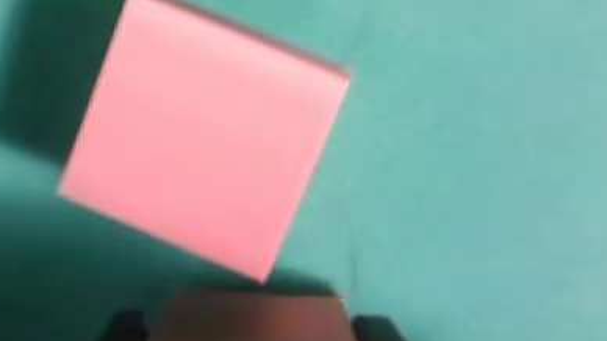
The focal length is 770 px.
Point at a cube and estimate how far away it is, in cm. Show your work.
Pixel: (210, 118)
Opposite edges: (94, 90), (308, 178)
Size in the image = √((308 - 94)² + (178 - 90)²) = 231 px
Physical size ≈ 3.0 cm
Depth = focal length · physical size / size in the image = 770 · 3.0 / 231 = 10.0 cm
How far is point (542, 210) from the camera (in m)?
0.126
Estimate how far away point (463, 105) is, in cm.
12.5
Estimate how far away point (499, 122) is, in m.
0.125
